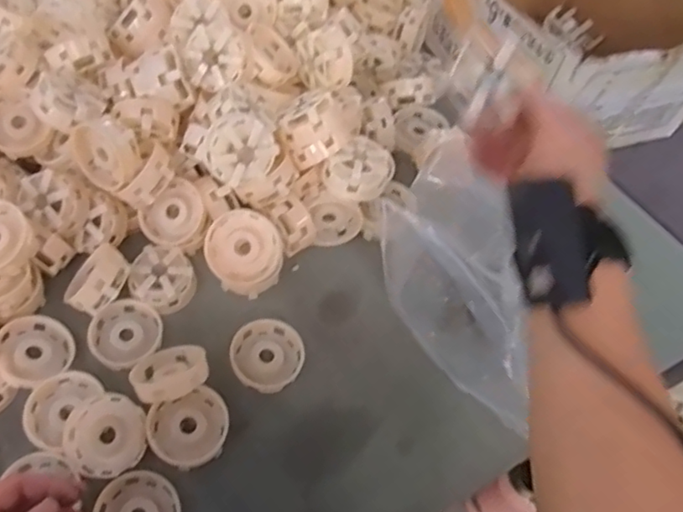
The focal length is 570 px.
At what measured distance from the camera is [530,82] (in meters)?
0.42

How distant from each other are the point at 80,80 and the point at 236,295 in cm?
27.0

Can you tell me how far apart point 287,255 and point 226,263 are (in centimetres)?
7.8

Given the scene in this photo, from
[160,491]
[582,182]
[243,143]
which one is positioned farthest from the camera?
[243,143]

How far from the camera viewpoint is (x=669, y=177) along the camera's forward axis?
727 millimetres

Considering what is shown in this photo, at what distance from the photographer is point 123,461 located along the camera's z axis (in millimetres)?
449

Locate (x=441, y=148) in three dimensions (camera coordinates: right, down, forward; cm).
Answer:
(10.5, -11.6, 64.4)

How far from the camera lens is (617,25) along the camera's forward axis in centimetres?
82.8

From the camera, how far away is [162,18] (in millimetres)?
607

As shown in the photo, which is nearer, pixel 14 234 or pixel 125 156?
pixel 14 234

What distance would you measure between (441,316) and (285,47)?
0.34 m

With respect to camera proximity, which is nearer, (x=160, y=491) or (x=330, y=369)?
(x=160, y=491)

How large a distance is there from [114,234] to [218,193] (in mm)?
115

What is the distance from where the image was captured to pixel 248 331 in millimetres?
546

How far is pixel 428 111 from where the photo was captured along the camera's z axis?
736mm

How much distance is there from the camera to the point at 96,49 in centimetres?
55.2

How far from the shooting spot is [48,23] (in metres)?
0.56

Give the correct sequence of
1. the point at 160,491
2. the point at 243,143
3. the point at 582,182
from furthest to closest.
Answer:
1. the point at 243,143
2. the point at 160,491
3. the point at 582,182

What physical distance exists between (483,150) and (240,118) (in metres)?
0.23

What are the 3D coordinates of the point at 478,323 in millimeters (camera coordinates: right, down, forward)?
(117, 60, 524)

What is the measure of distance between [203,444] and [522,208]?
0.32 metres

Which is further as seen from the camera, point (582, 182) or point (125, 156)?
point (125, 156)

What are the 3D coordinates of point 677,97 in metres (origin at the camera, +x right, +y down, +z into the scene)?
(0.373, -0.179, 0.708)
